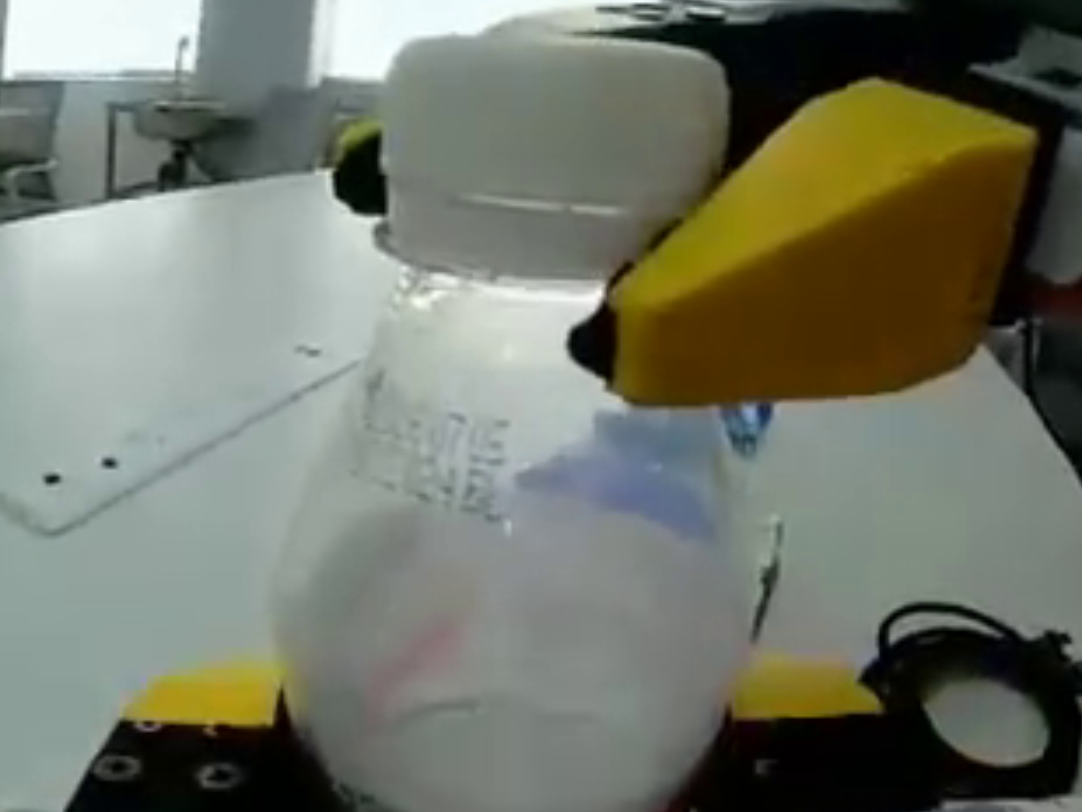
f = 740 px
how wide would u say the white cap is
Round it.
3 centimeters
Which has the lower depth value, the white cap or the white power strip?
the white cap
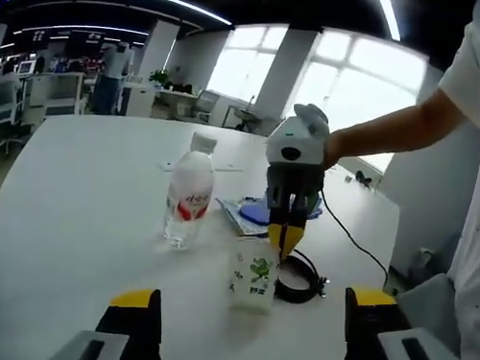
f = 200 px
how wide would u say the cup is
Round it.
5 centimeters
